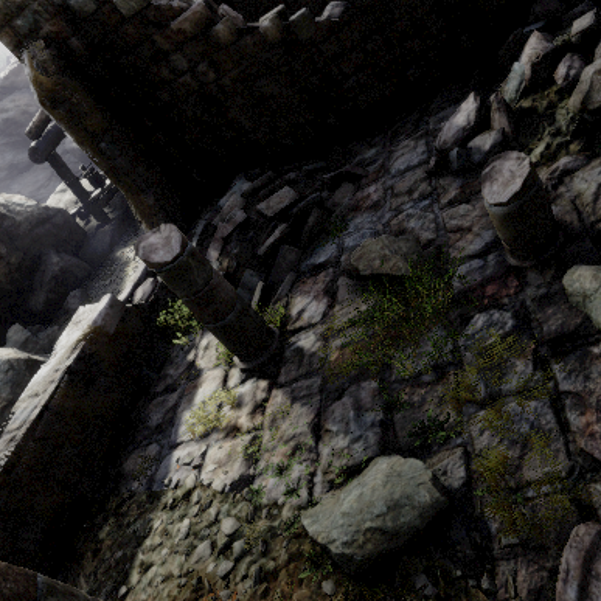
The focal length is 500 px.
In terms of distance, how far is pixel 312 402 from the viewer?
599 centimetres

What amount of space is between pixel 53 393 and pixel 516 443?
589cm

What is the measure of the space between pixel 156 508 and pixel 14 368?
4.62m

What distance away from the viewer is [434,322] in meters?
5.28

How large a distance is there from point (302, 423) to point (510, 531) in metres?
2.63

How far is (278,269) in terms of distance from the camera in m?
8.09

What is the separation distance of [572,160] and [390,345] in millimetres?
3180

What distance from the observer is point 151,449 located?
23.4ft

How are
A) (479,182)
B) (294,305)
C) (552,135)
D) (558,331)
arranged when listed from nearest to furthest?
(558,331), (552,135), (479,182), (294,305)

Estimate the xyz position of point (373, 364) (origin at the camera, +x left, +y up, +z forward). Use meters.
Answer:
(-0.87, -0.73, 5.83)

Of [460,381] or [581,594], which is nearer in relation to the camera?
[581,594]

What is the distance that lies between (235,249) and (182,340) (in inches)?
69.9

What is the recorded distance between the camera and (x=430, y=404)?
5.03 m

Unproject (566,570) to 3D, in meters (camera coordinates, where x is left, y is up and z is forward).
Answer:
(-1.70, -1.71, 3.21)

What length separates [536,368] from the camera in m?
4.55

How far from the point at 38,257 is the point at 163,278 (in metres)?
10.5

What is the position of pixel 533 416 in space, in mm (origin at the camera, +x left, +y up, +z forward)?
(-2038, -1005, 4299)

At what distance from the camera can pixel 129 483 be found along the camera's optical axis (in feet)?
22.7

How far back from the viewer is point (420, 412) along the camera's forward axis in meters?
5.06

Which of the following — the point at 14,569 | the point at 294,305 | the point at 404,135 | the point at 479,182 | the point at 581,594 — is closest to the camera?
the point at 581,594

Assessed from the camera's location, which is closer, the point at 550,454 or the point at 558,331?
the point at 550,454

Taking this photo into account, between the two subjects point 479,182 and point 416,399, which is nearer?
point 416,399

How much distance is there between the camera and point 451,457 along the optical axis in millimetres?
4554
